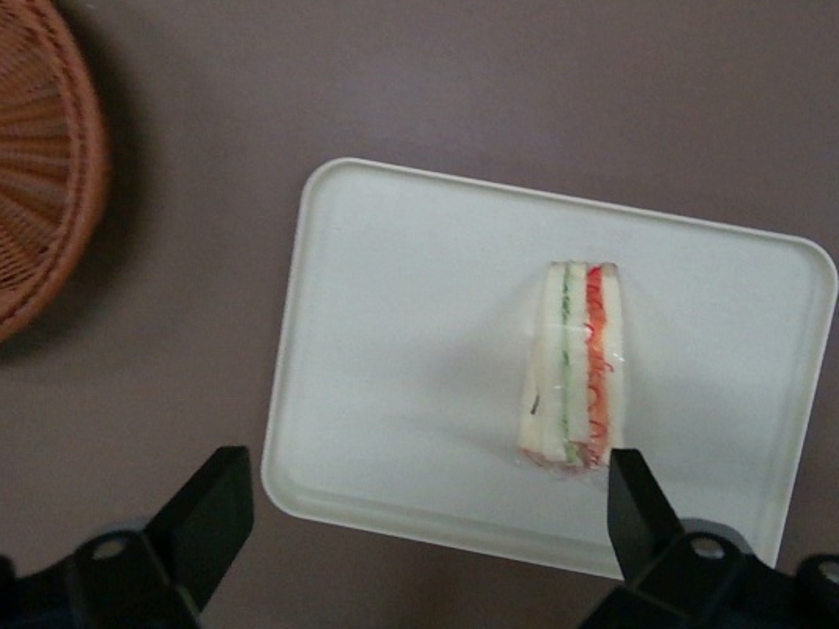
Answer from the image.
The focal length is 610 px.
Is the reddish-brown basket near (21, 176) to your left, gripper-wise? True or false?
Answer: True
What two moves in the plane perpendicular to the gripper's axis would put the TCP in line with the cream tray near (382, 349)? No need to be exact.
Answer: Move the gripper 6 centimeters left and 6 centimeters down.
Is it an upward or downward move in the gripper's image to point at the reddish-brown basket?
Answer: Go up.
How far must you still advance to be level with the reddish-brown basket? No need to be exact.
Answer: About 28 centimeters along the axis.
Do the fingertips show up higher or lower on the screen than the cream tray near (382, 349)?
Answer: In the picture, the fingertips appear lower than the cream tray near (382, 349).
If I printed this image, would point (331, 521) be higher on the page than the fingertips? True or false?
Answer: False.
